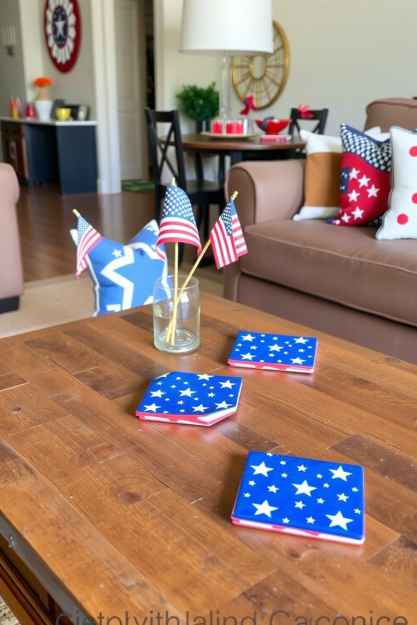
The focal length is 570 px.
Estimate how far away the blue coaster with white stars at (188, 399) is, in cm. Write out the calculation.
Endpoints: (144, 394), (238, 403)
True size ≈ 17.0 cm
Size in the image = √((238 - 144)² + (403 - 394)²) = 94 px
Distance = focal length × true size / size in the image = 570 × 17.0 / 94 = 103.1 cm
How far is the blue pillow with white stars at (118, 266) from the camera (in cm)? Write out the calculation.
Endpoints: (154, 220), (93, 316)
True size ≈ 34.5 cm
Size in the image = √((154 - 93)² + (316 - 220)²) = 114 px
Distance = focal length × true size / size in the image = 570 × 34.5 / 114 = 172.5 cm
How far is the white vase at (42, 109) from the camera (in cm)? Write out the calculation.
Endpoints: (43, 99), (43, 121)
True size ≈ 24.9 cm
Size in the image = 121 - 99 = 22 px
Distance = focal length × true size / size in the image = 570 × 24.9 / 22 = 645.1 cm
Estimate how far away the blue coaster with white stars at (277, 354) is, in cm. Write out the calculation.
Endpoints: (231, 348), (315, 356)
True size ≈ 18.0 cm
Size in the image = √((315 - 231)² + (356 - 348)²) = 84 px
Distance = focal length × true size / size in the image = 570 × 18.0 / 84 = 122.1 cm
